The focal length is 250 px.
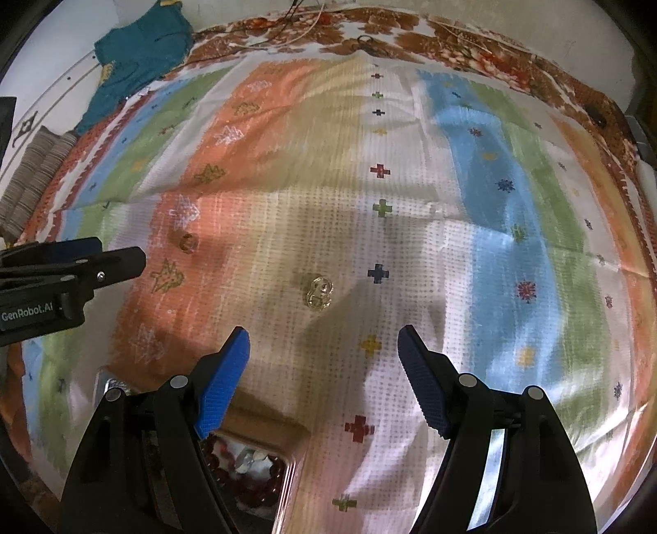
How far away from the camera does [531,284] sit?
17.6cm

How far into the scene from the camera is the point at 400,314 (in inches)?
6.97

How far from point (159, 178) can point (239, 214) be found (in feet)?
0.50

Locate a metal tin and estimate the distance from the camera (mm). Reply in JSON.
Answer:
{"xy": [287, 476], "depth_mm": 87}

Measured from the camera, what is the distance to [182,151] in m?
0.27

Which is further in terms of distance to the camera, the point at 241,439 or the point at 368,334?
the point at 368,334

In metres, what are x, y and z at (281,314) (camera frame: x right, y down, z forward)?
(-0.035, 0.035, 0.187)

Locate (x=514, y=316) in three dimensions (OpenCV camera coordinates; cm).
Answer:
(15.7, 4.0, 16.8)

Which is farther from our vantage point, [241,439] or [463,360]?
[463,360]

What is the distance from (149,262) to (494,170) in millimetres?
391

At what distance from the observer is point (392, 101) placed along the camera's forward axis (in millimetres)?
292

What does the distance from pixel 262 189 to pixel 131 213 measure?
0.553 ft

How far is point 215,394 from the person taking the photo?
0.07 metres

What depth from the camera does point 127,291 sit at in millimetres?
193

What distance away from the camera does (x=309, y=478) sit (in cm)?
12.7

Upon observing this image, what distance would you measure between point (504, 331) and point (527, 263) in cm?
7.3

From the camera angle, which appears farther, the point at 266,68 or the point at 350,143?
the point at 266,68

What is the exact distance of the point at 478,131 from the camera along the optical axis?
26.8 centimetres
